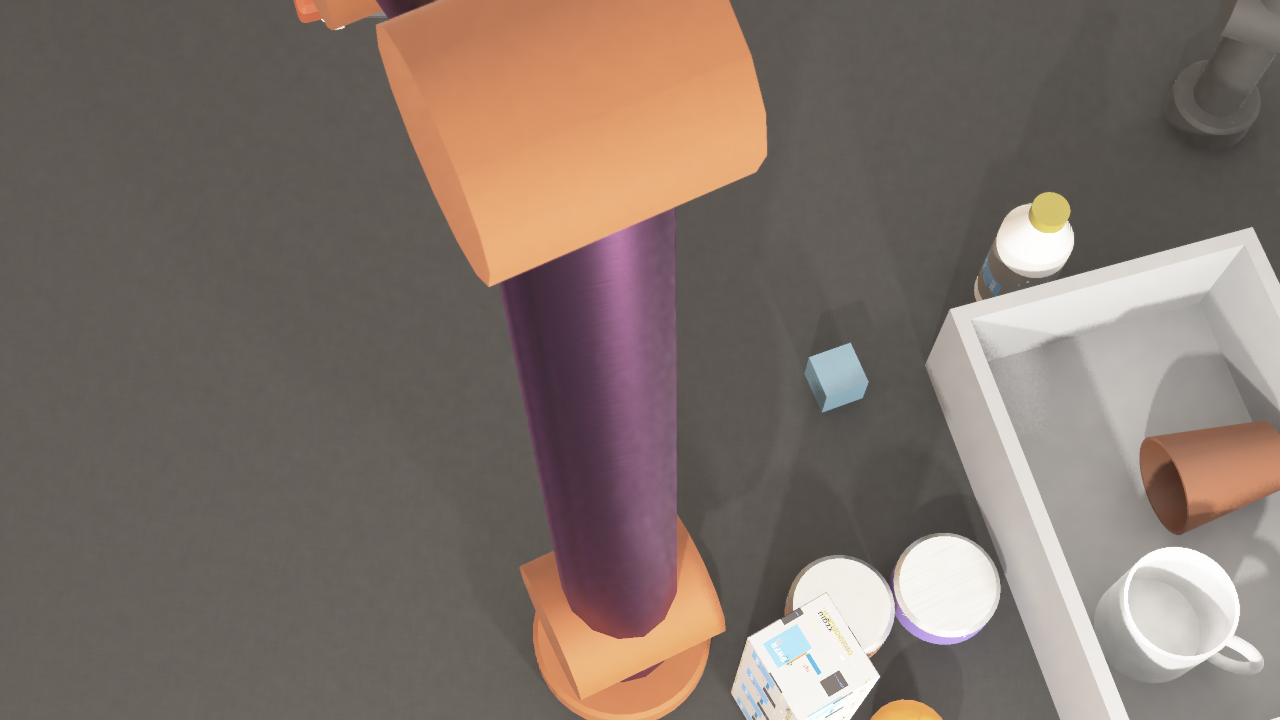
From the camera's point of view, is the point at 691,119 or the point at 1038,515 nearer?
the point at 691,119

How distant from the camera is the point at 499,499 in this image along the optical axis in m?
1.40

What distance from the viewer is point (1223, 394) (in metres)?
1.44

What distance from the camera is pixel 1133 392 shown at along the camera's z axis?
4.723 feet

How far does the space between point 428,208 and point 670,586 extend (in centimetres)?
50.2

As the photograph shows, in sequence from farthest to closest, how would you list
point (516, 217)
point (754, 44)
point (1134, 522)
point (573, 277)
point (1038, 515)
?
point (754, 44) → point (1134, 522) → point (1038, 515) → point (573, 277) → point (516, 217)

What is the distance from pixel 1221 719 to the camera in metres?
1.34

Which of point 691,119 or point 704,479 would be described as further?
point 704,479

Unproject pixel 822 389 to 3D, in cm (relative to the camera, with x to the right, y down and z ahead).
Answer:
(15.1, 2.4, 140.4)

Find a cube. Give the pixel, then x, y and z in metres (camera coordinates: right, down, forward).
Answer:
(836,377), at (0.163, 0.015, 1.405)

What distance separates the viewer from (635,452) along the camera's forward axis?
2.897 feet

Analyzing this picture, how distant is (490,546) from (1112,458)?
0.52 meters

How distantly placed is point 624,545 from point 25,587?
61.4cm

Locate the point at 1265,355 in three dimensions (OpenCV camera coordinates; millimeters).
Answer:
(508, -4, 1377)

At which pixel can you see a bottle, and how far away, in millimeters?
[1027, 248], 1353 millimeters

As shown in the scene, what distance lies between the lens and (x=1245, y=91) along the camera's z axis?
1.47 metres

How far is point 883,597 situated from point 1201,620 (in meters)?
0.26

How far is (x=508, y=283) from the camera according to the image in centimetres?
73.7

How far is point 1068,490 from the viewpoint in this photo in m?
1.41
